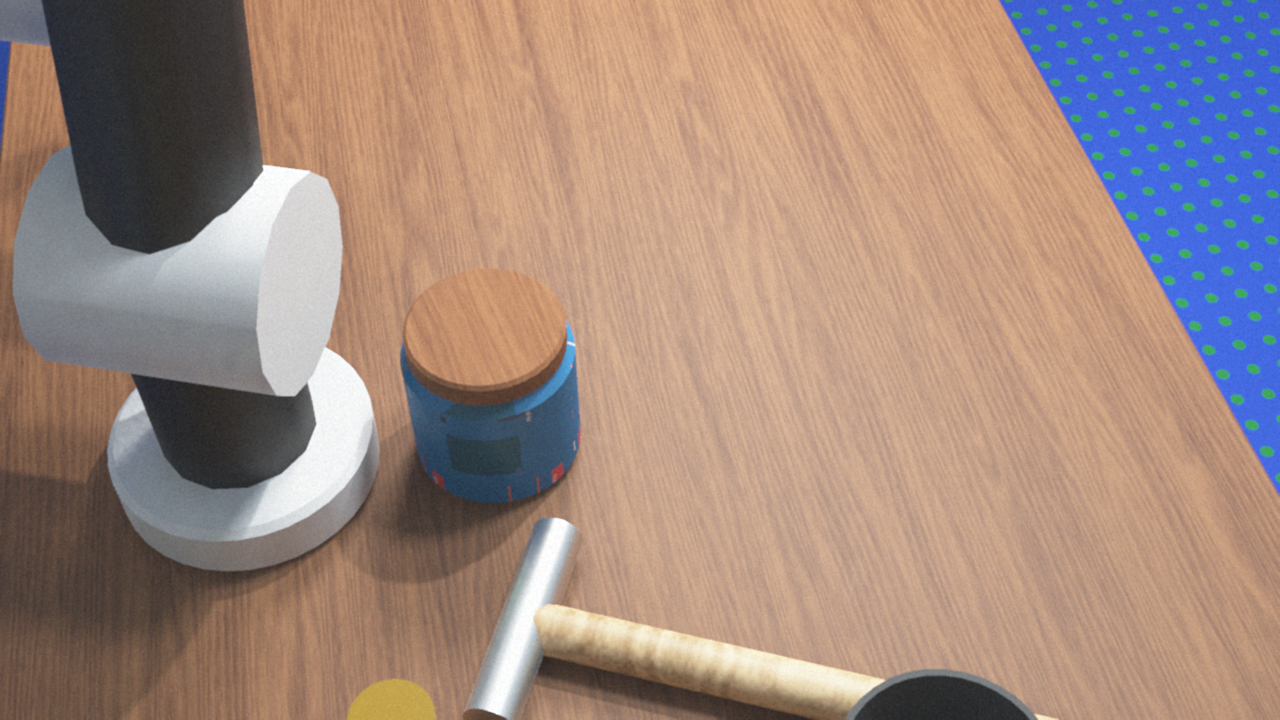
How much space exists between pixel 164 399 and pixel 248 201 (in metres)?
0.120

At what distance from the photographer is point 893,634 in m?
0.783

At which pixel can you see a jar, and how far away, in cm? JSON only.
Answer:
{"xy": [491, 385], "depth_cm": 76.5}

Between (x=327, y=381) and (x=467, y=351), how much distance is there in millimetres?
108

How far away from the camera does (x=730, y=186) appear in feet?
3.251

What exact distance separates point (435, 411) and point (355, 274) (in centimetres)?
19.4

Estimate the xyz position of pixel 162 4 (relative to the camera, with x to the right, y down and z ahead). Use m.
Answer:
(-0.187, -0.140, 0.622)

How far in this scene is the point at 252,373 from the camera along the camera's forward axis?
699 millimetres

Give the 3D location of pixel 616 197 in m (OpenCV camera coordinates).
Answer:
(-0.015, -0.101, 0.986)

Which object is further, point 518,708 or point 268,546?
point 268,546

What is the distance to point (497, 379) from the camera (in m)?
0.767

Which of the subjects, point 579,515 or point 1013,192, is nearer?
point 579,515

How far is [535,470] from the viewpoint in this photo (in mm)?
819

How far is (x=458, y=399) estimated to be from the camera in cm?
77.2

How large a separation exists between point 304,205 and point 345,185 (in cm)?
28.4

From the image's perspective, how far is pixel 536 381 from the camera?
775mm

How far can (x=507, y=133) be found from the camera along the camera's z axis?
3.365 ft
